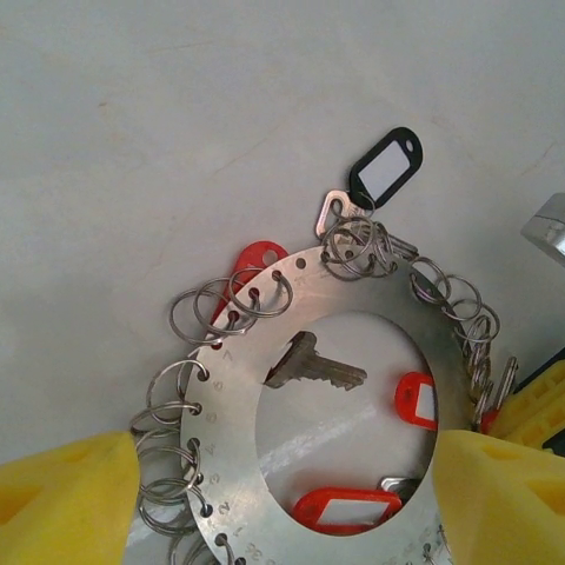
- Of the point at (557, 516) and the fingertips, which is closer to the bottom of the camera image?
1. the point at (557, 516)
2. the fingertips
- 1. the point at (557, 516)
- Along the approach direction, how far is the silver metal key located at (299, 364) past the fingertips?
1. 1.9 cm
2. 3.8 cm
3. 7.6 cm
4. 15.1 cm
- 3. 7.6 cm
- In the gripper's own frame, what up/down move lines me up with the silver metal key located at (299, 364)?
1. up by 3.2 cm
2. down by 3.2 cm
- 2. down by 3.2 cm
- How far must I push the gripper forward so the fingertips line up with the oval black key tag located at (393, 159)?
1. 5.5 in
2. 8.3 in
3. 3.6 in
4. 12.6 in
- 1. 5.5 in
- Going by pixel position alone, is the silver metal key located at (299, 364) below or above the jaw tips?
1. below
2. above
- 2. above
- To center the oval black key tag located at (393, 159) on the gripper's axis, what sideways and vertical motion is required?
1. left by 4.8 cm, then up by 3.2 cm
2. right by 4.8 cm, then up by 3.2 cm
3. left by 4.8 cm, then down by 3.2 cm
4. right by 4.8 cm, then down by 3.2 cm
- 2. right by 4.8 cm, then up by 3.2 cm
